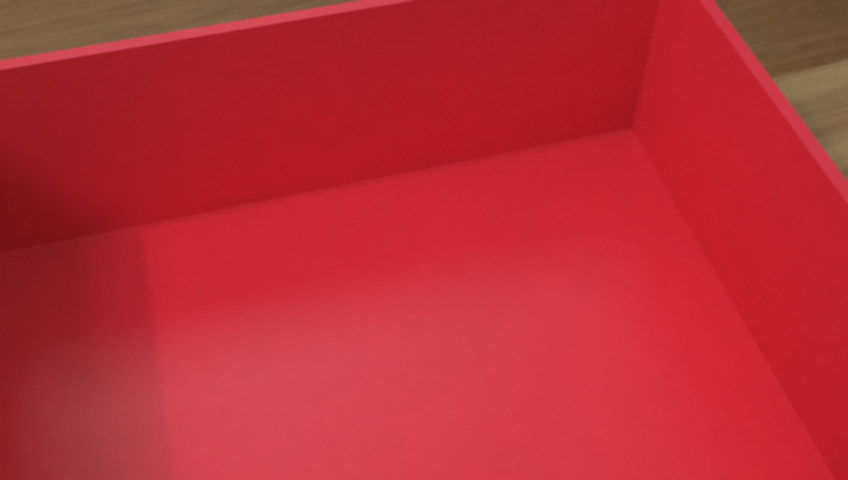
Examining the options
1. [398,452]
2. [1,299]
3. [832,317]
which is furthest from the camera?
[1,299]

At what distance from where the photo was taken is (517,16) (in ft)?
1.10

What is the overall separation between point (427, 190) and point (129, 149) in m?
0.11

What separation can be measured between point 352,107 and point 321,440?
4.47 inches

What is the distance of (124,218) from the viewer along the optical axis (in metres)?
0.36

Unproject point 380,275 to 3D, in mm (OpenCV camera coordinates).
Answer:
(-15, 12, 348)

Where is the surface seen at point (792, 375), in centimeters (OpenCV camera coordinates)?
(11.3, 4.2, 31.2)

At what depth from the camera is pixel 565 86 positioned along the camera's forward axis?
1.206 ft

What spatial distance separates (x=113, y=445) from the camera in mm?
306

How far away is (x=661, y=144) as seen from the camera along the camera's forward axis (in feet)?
1.22

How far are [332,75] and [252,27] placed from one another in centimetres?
3.4

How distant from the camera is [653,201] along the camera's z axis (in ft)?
1.22

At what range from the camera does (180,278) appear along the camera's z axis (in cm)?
34.7

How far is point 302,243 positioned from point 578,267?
0.318ft

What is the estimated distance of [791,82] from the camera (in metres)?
0.42

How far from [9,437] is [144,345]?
49 millimetres

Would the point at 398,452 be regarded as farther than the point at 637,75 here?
No

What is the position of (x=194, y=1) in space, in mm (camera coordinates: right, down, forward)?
(-402, -418, 1773)

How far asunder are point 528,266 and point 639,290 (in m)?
0.04

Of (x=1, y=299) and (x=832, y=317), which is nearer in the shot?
(x=832, y=317)

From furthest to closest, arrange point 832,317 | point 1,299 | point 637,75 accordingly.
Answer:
point 637,75
point 1,299
point 832,317

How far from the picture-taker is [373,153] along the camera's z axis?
0.37 m
